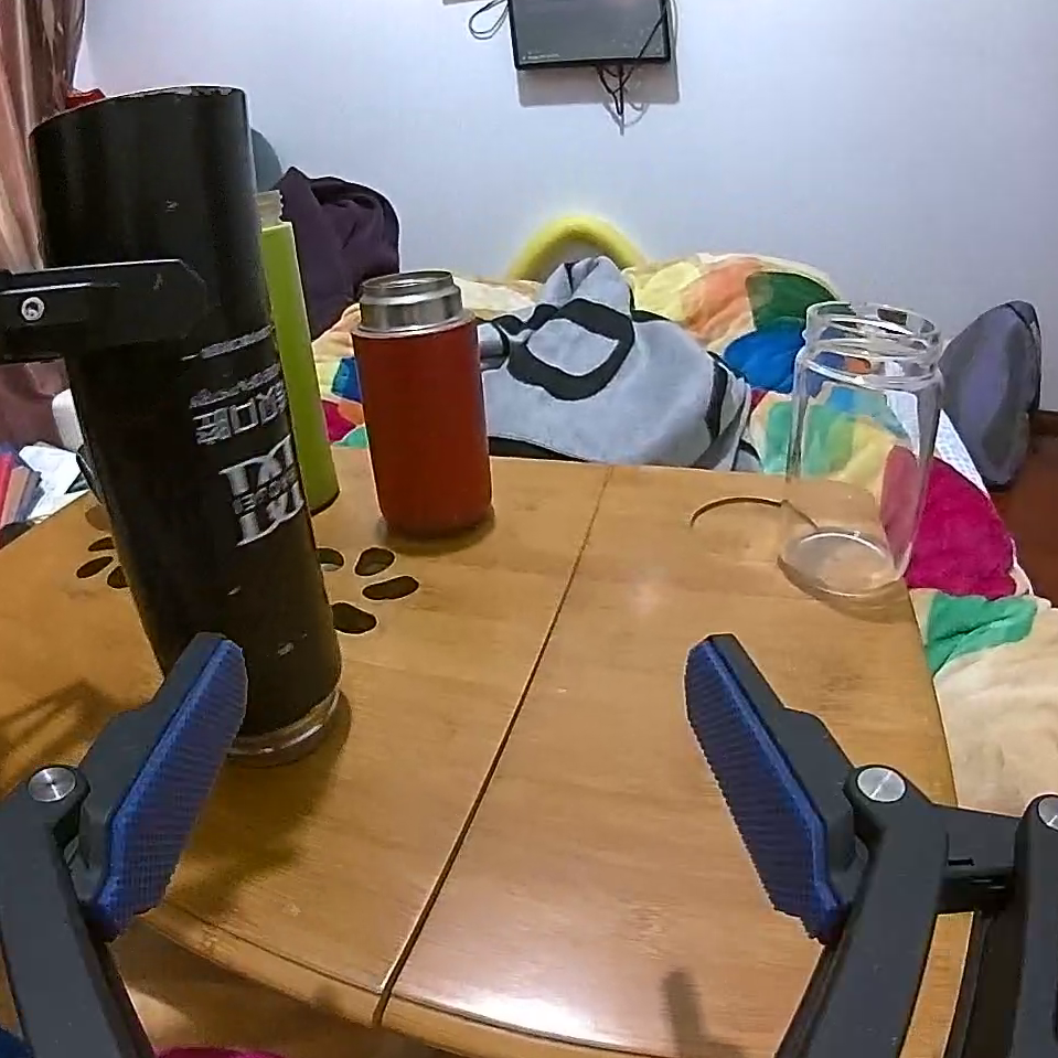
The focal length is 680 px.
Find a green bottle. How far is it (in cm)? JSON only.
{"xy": [323, 458], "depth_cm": 38.2}
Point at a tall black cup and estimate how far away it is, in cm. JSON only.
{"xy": [152, 173], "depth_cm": 13.3}
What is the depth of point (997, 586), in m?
0.40
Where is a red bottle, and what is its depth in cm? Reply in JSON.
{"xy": [416, 348], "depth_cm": 30.0}
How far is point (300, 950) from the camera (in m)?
0.15
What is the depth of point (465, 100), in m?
1.63
